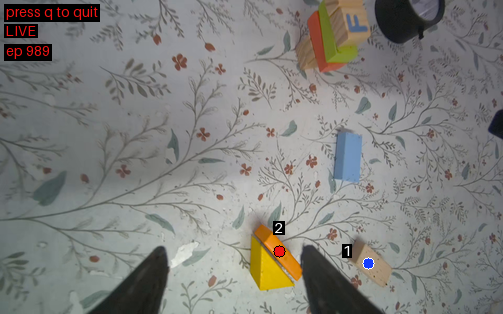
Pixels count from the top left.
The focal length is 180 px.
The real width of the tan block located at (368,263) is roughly 3.3 cm.
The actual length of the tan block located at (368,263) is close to 6.4 cm.
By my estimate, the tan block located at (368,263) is 23.5 cm from the camera.
